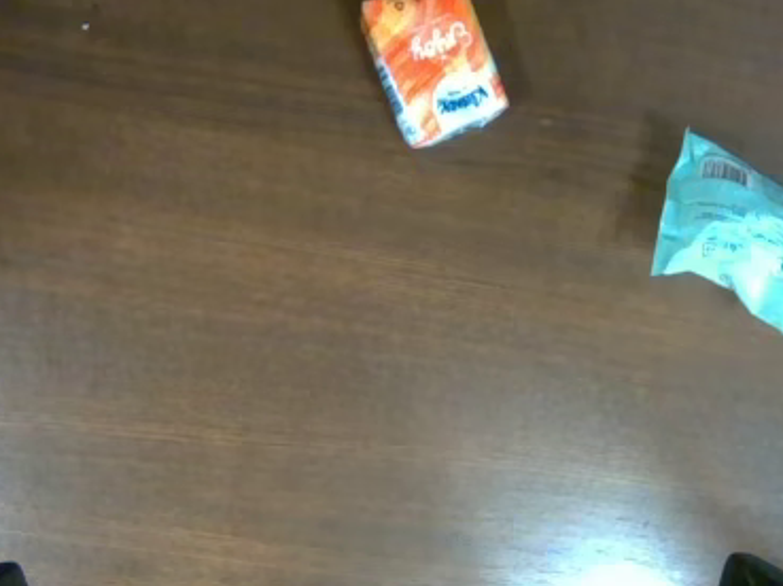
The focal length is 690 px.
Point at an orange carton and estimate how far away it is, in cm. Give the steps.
Location: (423, 30)
Edges: (380, 77), (481, 40)
Size in pixels = sqrt((481 - 380)^2 + (77 - 40)^2) = 108 px
Physical size ≈ 5.4 cm
Distance from the camera = focal length * physical size / size in pixels = 690 * 5.4 / 108 = 34.5 cm
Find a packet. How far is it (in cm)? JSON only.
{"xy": [747, 236], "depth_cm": 37.4}
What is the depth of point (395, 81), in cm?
34.6
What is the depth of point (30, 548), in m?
0.370
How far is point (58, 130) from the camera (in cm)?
34.6
